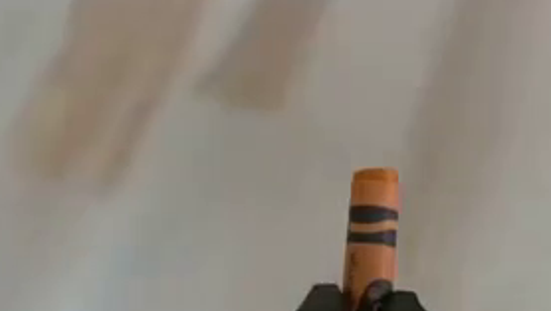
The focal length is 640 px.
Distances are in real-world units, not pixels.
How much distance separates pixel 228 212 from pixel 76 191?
52 mm

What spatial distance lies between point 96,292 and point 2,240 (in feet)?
0.113

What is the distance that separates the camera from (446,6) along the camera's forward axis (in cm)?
26.5

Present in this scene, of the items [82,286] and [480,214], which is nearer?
[82,286]

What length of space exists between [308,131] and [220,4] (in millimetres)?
59

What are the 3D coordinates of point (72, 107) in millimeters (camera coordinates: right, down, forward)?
(-70, -16, 232)

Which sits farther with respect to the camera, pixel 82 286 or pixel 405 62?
pixel 405 62

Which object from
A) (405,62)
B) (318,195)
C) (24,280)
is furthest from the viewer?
(405,62)

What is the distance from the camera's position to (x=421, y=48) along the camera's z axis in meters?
0.257

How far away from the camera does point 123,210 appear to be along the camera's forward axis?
0.222m

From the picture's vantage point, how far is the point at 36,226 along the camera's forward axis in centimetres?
21.7

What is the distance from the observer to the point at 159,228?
0.728 feet

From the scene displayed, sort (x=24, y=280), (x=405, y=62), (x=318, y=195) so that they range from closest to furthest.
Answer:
(x=24, y=280) < (x=318, y=195) < (x=405, y=62)

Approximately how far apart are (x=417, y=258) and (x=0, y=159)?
5.82 inches

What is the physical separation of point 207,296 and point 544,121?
0.149 meters

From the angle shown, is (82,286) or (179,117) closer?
(82,286)

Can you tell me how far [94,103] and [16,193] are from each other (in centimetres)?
4.0

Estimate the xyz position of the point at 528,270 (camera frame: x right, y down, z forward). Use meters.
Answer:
(0.095, 0.043, 0.233)

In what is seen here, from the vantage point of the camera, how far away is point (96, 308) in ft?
0.693

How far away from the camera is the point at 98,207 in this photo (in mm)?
222

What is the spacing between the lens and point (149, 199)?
22.5 cm

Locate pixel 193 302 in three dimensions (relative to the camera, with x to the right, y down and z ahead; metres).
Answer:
(-0.027, 0.049, 0.215)

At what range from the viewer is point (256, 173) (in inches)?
9.15
